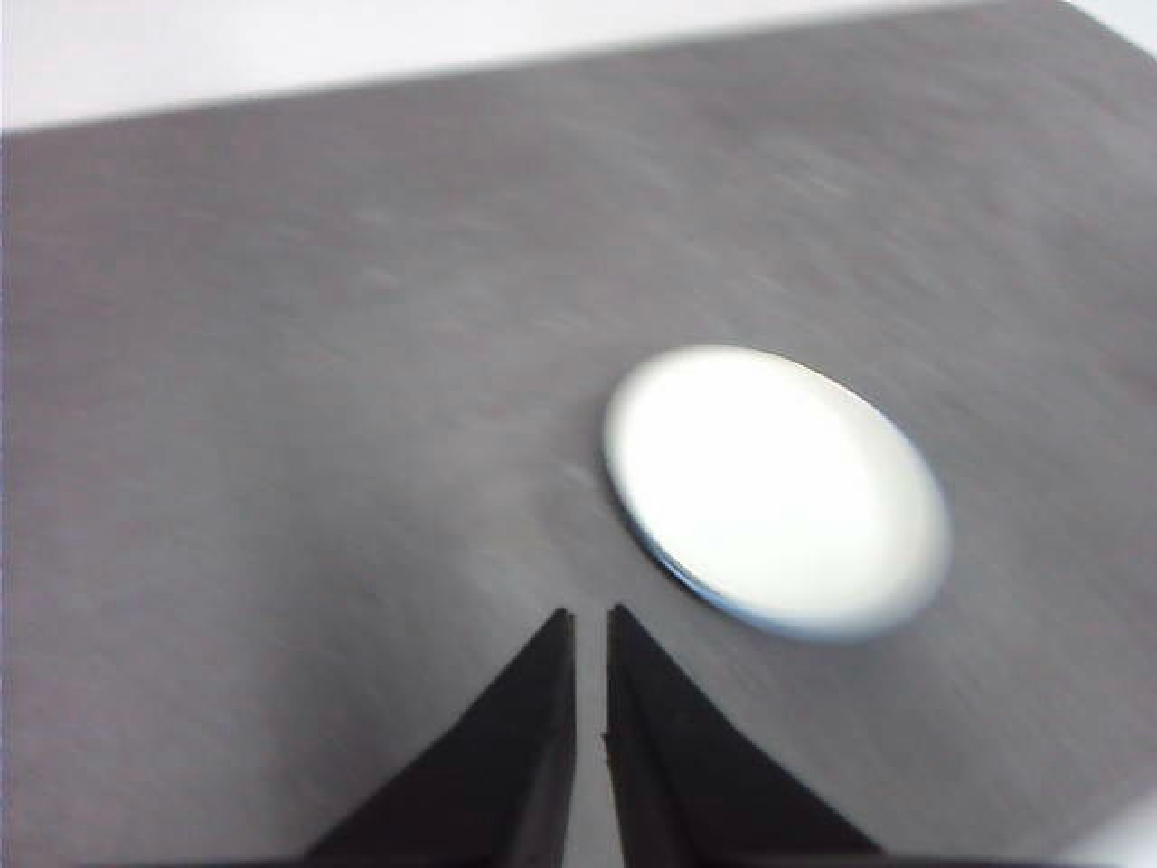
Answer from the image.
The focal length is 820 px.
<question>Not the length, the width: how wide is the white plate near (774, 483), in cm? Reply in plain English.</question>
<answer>The white plate near (774, 483) has a width of 24.2 cm.</answer>
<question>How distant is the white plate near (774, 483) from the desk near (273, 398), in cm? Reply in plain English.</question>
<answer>The distance of the desk near (273, 398) from the white plate near (774, 483) is about 33.9 cm.</answer>
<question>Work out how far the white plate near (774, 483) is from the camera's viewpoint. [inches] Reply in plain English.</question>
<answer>From where the picture was taken, the white plate near (774, 483) is about 21.2 in away.</answer>
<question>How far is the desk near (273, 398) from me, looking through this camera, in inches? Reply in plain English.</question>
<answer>Measured from the camera, the desk near (273, 398) is 21.9 in away.</answer>
